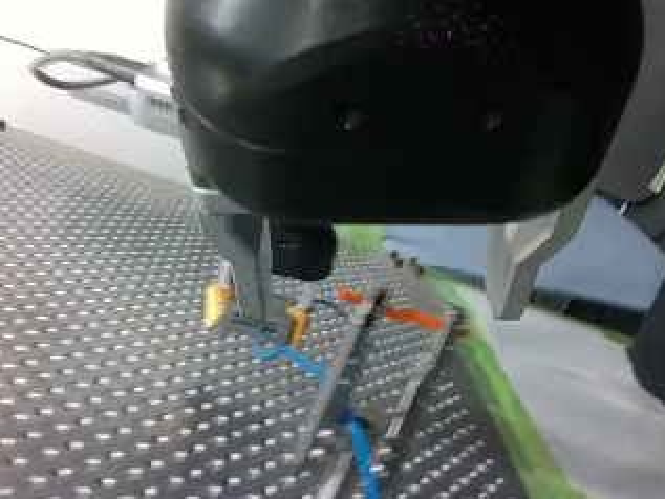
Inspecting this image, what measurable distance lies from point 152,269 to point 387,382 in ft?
0.70

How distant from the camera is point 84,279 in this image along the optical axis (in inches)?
18.66

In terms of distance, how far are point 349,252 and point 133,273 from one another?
0.34m

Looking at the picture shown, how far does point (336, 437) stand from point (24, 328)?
0.893 ft

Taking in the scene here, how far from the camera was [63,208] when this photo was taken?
584 millimetres

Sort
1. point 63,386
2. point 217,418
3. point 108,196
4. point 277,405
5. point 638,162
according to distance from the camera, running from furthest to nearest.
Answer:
1. point 638,162
2. point 108,196
3. point 277,405
4. point 217,418
5. point 63,386

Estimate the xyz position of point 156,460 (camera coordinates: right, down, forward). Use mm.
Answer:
(-90, 107, 322)

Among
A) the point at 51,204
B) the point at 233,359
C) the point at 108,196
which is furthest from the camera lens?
the point at 108,196

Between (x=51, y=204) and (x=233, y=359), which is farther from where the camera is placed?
(x=51, y=204)

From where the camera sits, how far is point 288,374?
0.45 meters

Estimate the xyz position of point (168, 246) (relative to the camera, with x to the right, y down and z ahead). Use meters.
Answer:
(-0.152, -0.003, 0.593)

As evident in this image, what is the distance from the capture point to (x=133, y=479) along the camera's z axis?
304 mm

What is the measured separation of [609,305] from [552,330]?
0.577ft

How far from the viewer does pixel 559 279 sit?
94.9 cm

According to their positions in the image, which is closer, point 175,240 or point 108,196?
point 175,240

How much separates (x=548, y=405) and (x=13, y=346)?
1.449ft

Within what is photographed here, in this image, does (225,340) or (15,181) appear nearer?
(225,340)

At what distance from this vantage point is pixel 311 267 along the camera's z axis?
1.246 feet

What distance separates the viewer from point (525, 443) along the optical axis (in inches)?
18.99

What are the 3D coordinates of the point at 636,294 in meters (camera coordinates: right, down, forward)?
(0.465, 0.069, 0.976)

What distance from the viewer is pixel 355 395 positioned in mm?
458

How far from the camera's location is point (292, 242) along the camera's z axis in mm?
372

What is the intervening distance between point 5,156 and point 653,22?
1124mm
